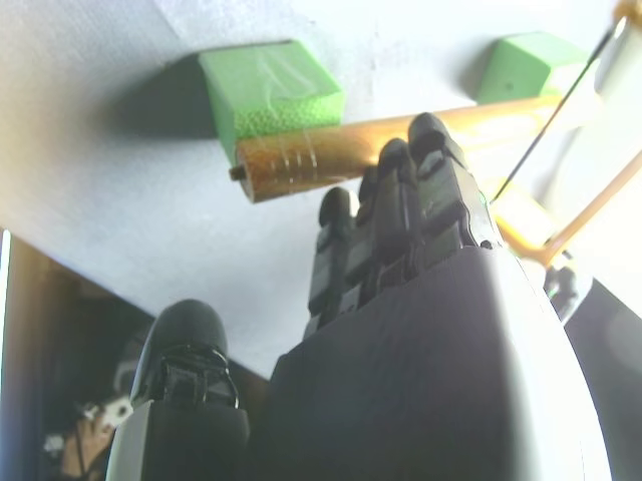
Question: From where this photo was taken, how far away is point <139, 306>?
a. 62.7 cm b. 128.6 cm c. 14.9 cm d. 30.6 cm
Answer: d. 30.6 cm

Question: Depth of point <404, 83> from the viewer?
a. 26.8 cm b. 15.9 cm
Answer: a. 26.8 cm

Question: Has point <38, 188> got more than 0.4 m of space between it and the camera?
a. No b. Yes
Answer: a. No

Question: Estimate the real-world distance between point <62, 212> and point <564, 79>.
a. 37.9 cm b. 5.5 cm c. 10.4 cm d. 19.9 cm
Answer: a. 37.9 cm

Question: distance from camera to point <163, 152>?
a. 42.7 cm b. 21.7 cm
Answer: b. 21.7 cm

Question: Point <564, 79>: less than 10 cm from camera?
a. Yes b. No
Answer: b. No

